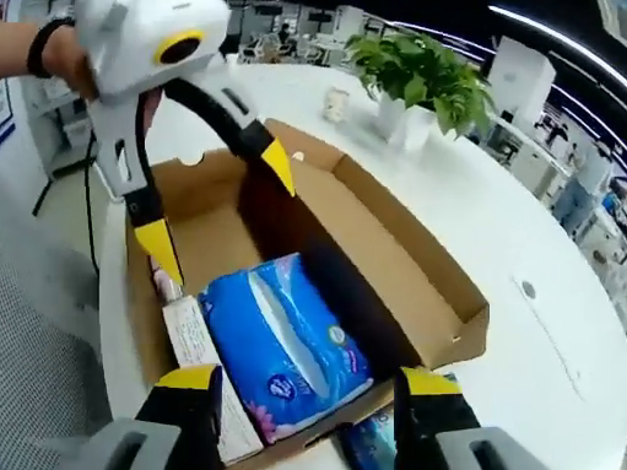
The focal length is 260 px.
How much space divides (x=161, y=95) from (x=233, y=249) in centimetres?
18.4

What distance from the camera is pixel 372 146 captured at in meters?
0.574

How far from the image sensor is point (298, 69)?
1.262 meters

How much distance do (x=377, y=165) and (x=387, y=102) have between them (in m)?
0.189

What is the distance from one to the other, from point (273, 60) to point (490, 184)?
190.74 inches

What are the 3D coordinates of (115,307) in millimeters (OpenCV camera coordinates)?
(-206, 73, 204)

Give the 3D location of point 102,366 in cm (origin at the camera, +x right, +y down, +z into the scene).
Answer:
(-20.6, 12.5, 16.5)

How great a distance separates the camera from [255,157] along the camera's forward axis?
176mm

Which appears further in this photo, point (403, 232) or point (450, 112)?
point (450, 112)

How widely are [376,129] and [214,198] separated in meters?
0.530

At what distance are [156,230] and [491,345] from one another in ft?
1.217

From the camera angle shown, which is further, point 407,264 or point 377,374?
point 407,264

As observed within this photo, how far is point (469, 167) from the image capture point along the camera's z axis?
25.92 inches

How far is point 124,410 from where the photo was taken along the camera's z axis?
5.42 inches

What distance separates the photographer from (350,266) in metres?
0.191

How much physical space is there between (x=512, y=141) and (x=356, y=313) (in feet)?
14.495

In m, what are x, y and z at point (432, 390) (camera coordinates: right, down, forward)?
(0.045, 0.057, 0.076)

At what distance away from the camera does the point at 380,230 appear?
32.0 cm

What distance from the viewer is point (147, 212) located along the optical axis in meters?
0.127

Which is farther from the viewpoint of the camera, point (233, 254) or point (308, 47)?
point (308, 47)

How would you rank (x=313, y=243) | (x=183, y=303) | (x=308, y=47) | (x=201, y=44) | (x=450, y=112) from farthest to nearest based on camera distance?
(x=308, y=47)
(x=450, y=112)
(x=313, y=243)
(x=183, y=303)
(x=201, y=44)

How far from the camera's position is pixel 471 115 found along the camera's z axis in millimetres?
465

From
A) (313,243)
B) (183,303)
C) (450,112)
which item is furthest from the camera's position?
(450,112)
